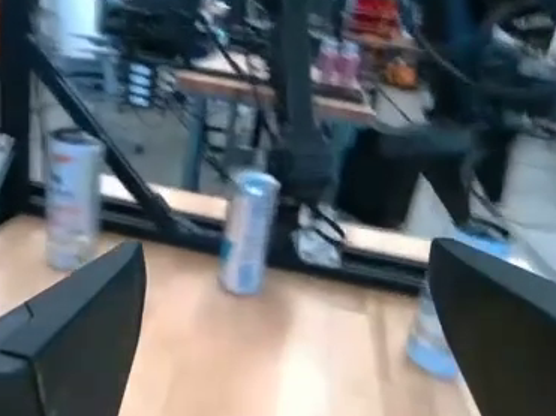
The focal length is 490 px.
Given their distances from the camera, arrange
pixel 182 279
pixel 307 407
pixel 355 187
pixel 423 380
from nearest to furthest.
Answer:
1. pixel 307 407
2. pixel 423 380
3. pixel 182 279
4. pixel 355 187

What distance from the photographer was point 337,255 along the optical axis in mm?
649

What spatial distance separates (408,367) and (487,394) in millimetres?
445

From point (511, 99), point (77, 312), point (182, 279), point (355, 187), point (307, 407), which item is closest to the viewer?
point (77, 312)

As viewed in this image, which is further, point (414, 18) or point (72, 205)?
point (72, 205)

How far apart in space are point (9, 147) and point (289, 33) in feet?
1.251

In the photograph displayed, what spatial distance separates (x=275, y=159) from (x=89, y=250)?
0.240 metres

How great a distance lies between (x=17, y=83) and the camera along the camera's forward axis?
0.568m

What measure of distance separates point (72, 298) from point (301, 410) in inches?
15.28

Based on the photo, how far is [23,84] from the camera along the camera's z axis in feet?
1.868

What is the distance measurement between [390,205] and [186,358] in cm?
237.5

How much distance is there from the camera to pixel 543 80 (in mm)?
375

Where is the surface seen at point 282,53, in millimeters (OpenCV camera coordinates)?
(5, -185, 575)

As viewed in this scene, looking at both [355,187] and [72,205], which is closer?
[72,205]

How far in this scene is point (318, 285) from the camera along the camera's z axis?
24.30 inches

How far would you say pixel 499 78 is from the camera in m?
0.389

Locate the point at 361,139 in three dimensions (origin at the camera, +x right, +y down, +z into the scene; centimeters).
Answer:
(41.8, -34.7, 249.0)

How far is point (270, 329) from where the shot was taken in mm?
517

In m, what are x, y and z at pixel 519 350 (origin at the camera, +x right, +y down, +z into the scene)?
(0.038, 0.023, 0.081)

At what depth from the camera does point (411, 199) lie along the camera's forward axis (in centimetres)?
277.1

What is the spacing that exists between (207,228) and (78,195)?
201 mm

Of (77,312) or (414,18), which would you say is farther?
(414,18)

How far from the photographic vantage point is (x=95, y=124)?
1.917 feet
